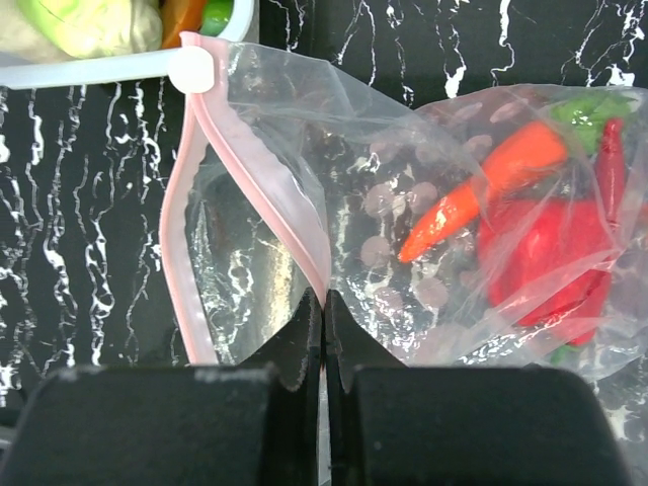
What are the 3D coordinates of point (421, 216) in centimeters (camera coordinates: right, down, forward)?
(7.8, -2.6, 33.1)

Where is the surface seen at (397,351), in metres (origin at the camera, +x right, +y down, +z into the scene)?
(0.060, 0.090, 0.341)

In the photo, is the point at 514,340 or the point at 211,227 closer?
the point at 514,340

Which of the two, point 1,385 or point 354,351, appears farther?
point 1,385

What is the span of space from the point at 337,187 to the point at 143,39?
18.9 cm

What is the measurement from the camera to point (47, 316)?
1.408 ft

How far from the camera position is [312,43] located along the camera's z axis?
0.354m

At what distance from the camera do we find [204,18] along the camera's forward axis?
28.4cm

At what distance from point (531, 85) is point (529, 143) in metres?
0.051

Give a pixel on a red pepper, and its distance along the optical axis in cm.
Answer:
(542, 253), 29.8 cm

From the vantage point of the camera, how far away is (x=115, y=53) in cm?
29.5

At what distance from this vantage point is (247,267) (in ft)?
1.228

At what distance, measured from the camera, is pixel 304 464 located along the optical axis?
0.219ft

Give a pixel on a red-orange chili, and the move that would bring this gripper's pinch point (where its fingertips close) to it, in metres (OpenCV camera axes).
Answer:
(612, 172), offset (0.213, -0.075, 0.142)

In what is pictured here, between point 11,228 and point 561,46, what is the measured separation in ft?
1.863

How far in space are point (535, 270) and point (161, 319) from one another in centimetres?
34.4

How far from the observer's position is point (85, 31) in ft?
0.913

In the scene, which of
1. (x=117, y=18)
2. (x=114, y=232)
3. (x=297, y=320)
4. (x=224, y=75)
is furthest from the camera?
(x=114, y=232)

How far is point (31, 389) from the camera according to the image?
17.23 inches
